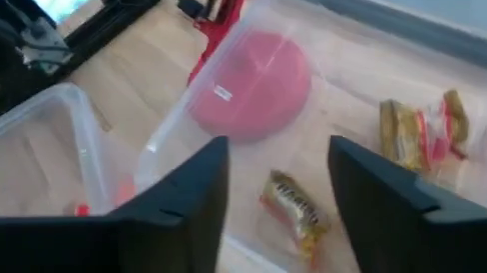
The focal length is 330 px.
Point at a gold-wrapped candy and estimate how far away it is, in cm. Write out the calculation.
Position in the image: (285, 199)
Opposite edges: (270, 177), (318, 242)
Span in pixels = √((318 - 270)² + (242 - 177)²) = 81 px
Physical span ≈ 7.0 cm
Distance from the camera = focal length · physical span / span in pixels = 330 · 7.0 / 81 = 28.5 cm
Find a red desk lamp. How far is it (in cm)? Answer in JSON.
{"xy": [250, 101], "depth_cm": 35.0}
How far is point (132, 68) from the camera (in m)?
0.489
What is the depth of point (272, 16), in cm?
46.0
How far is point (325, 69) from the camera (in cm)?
37.5
